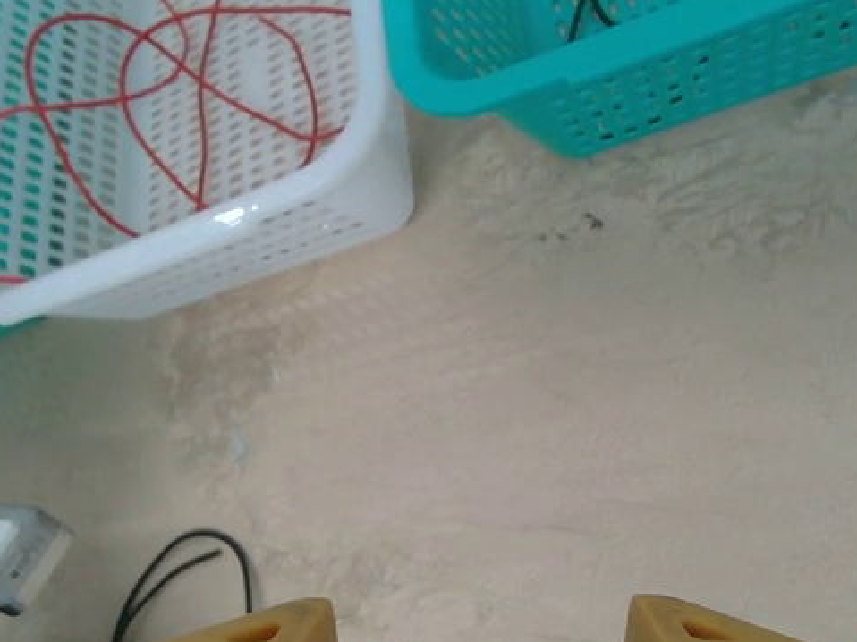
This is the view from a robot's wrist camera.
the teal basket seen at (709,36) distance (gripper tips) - 20 cm
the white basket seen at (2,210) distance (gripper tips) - 41 cm
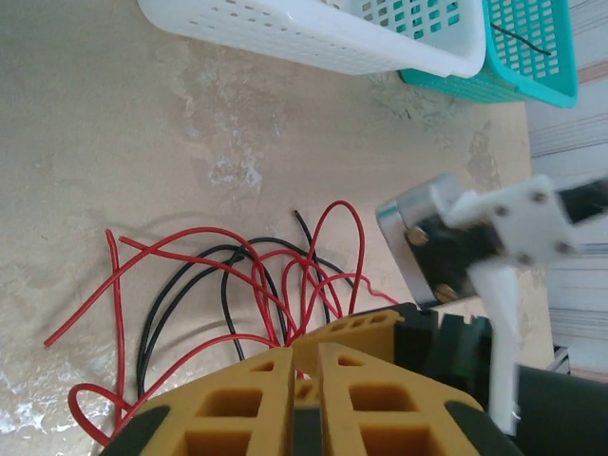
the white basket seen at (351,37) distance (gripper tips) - 16 cm
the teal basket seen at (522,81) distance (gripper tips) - 35 cm
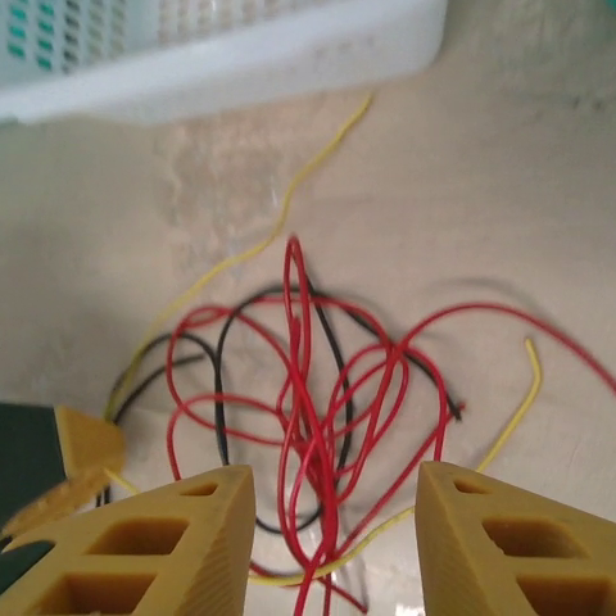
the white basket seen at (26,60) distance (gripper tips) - 29 cm
